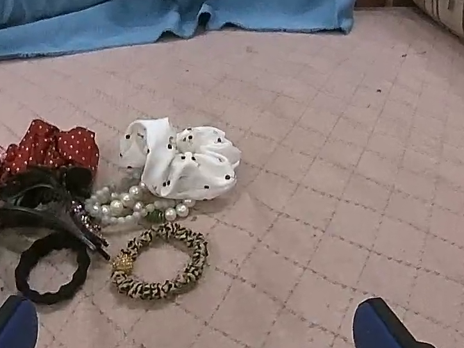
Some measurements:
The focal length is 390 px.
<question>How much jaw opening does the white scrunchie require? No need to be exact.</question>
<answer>8 cm.</answer>
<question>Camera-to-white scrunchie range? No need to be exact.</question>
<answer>26 cm.</answer>
